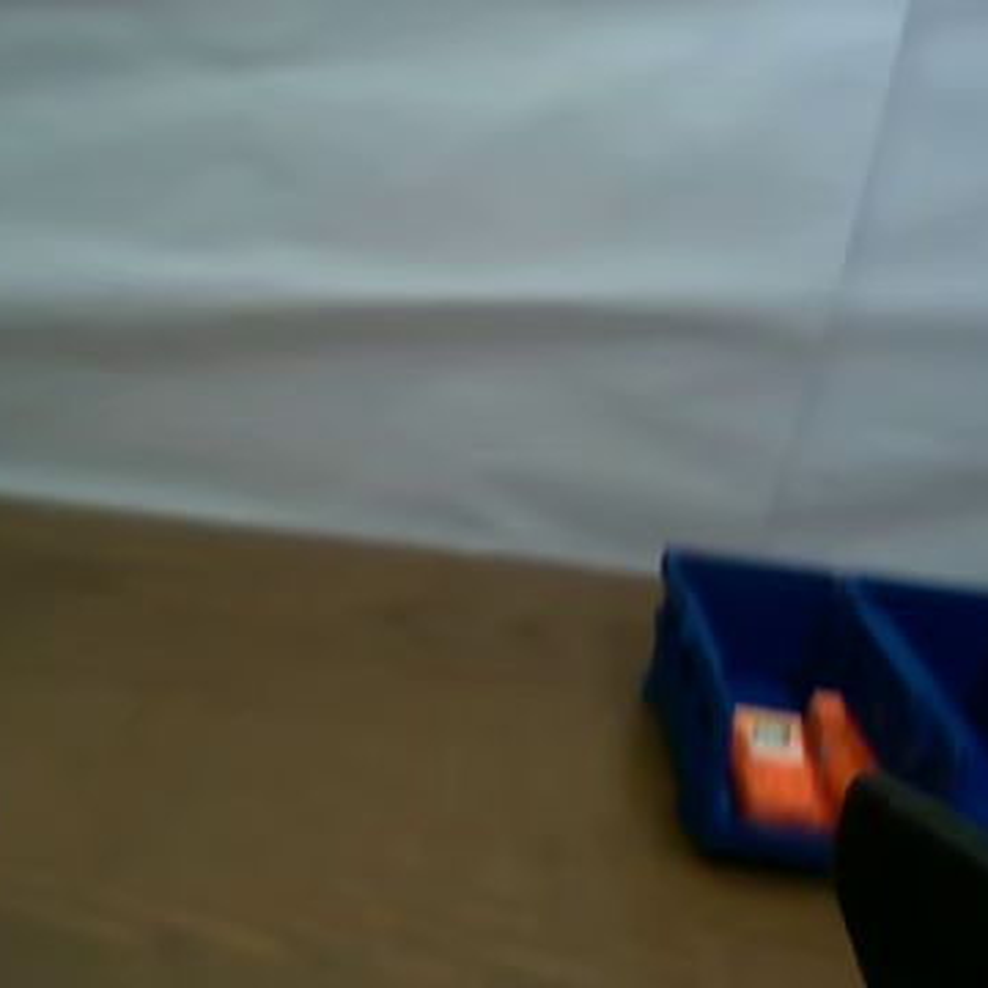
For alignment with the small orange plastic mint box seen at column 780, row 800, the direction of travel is right.
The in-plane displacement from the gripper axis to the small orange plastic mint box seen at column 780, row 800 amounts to 16.3 cm to the right and 22.7 cm down.
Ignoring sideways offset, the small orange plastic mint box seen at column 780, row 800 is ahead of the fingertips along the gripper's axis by 23.6 cm.
